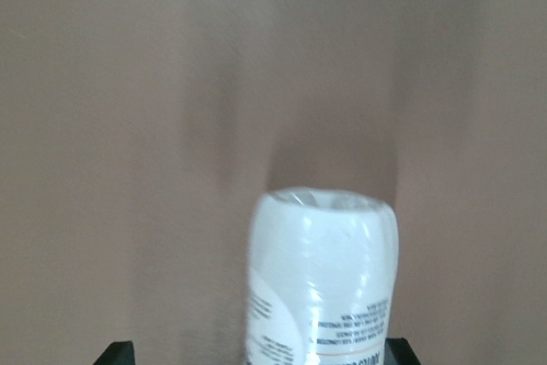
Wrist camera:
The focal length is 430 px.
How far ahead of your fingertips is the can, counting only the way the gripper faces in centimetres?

Approx. 3.1 centimeters.

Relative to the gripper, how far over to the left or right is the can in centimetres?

Right: 2.8 centimeters.

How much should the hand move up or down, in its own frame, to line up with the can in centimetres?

Up: 1.1 centimeters.

